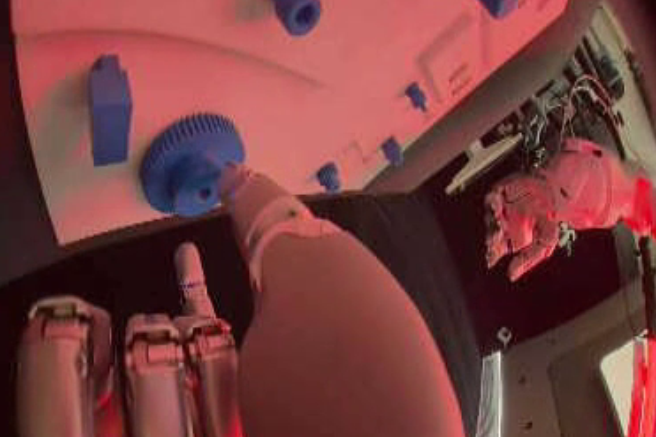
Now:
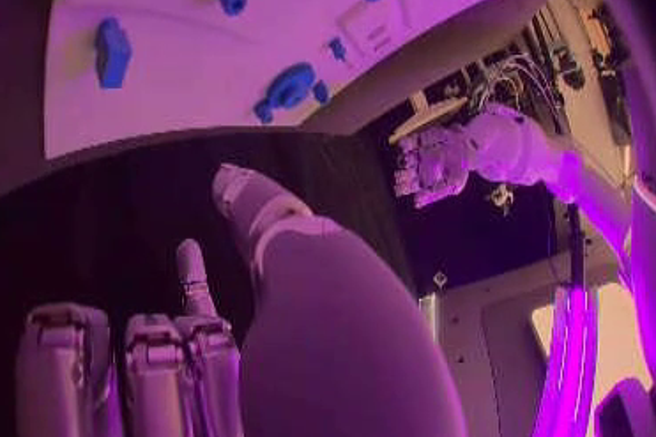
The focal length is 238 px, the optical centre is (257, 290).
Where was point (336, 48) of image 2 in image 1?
[415, 95]
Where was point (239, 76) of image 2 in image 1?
[301, 136]
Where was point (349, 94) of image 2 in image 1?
[417, 148]
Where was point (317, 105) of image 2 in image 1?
[385, 164]
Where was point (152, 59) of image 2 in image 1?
[181, 113]
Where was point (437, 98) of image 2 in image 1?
[493, 139]
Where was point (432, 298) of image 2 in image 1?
[497, 356]
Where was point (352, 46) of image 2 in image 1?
[432, 91]
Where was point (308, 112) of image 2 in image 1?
[374, 173]
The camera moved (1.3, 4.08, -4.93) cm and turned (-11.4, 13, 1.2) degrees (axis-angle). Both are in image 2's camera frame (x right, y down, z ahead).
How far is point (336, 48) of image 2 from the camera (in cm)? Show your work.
In image 1: (415, 95)
Lens distortion: too large to triangulate
Depth ≈ 19.1 cm
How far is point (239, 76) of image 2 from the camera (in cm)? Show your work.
In image 1: (301, 136)
Lens distortion: too large to triangulate
Depth ≈ 19.0 cm
